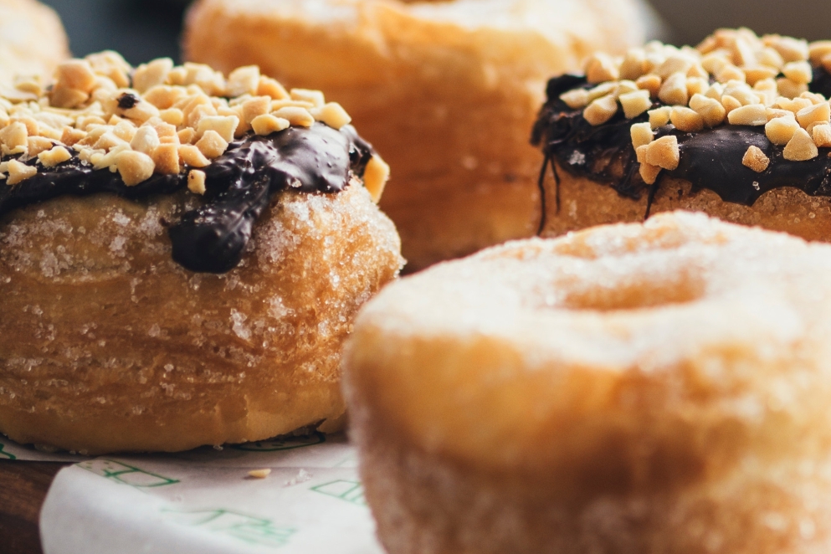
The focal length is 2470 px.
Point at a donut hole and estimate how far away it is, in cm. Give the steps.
Pixel: (628, 292)
Edge pixels: (550, 300), (705, 287)
Span in pixels = √((705 − 550)² + (300 − 287)²) = 156 px
True span ≈ 2.3 cm
Depth = focal length × true span / span in pixels = 2470 × 2.3 / 156 = 36.4 cm
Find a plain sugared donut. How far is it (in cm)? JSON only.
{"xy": [625, 426], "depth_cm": 33.0}
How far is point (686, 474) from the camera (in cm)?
33.3
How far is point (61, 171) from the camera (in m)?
0.393
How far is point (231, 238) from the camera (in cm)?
38.7
